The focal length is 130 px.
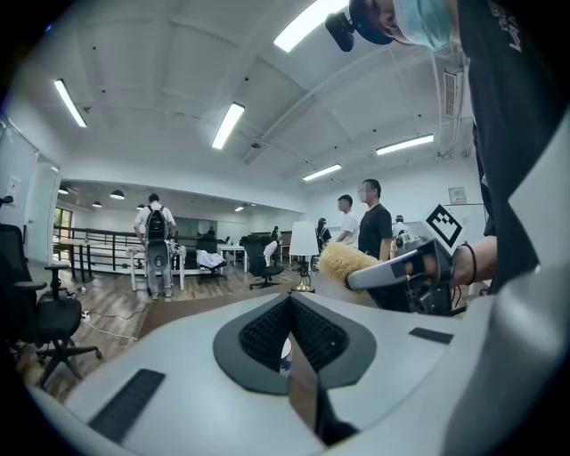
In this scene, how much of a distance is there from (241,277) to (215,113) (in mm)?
3869

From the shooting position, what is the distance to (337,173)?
4184mm

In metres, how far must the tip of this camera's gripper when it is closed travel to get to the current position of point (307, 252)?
0.567

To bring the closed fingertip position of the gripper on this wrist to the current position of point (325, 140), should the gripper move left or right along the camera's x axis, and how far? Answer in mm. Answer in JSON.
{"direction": "right", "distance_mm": 960}

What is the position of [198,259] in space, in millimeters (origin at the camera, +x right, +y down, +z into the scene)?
(-1808, 674, 2407)

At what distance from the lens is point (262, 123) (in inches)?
102.47

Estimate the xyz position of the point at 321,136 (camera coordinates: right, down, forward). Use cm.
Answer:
(85.2, -221.2, 289.8)

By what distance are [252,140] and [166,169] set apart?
238.1 cm

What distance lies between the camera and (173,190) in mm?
2805

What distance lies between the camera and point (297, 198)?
5360mm

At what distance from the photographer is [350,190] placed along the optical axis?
423.3cm

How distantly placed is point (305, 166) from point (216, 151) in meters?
2.768

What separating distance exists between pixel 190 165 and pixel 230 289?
3328 mm

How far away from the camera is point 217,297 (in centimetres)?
56.9

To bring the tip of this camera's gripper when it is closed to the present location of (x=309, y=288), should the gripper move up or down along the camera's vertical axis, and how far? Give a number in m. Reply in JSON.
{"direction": "down", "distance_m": 0.287}

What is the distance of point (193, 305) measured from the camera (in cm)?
45.9

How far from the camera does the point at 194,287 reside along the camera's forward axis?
222.0cm

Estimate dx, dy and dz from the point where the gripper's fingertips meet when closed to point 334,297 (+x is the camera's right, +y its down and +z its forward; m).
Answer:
(0.226, 0.302, 0.494)

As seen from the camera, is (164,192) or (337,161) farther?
(164,192)

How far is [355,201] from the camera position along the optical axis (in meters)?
4.088

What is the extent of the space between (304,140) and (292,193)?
7.628 feet

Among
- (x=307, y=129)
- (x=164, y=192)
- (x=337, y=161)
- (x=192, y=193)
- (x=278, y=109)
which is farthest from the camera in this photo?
(x=164, y=192)

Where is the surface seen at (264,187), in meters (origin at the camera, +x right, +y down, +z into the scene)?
(-0.784, -1.328, 4.428)

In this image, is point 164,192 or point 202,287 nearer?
point 202,287

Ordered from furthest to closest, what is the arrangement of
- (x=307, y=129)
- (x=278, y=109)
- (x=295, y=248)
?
(x=307, y=129), (x=278, y=109), (x=295, y=248)

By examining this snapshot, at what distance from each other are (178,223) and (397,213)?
323.59 inches

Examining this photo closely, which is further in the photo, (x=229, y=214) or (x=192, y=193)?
(x=229, y=214)
